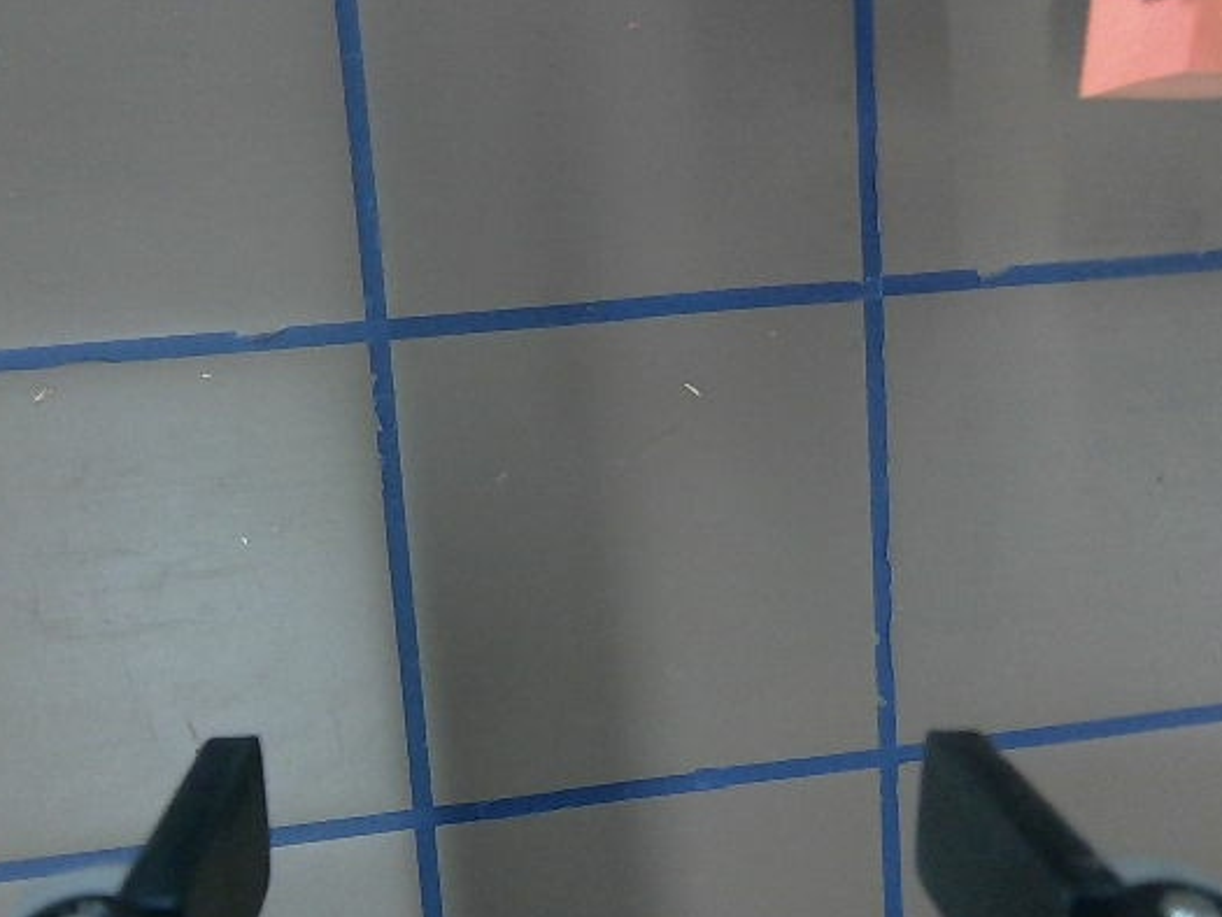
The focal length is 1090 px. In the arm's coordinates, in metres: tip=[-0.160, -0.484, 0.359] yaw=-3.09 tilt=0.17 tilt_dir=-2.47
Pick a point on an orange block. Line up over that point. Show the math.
Orange block: at (1169, 43)
Spot straight below the gripper: (450, 493)
Error right in the image ≈ 0.221 m
Error up in the image ≈ 0.158 m
Image right, in the arm's axes = (cos(yaw), sin(yaw)) = (cos(-3.09), sin(-3.09)) = (-0.999, -0.052)
Image up, in the arm's axes = (-sin(yaw), cos(yaw)) = (0.052, -0.999)
Move = error right * image right + error up * image up = 0.221 * (-0.999, -0.052) + 0.158 * (0.052, -0.999) = (-0.213, -0.169) m
New position = tip + move = (-0.160, -0.484) + (-0.213, -0.169) = (-0.373, -0.653) m
Length of the move = sqrt((-0.213)^2 + (-0.169)^2) = 0.272 m
Lined up to begin with (within 0.02 m)? 0.272 >= 0.02, so no
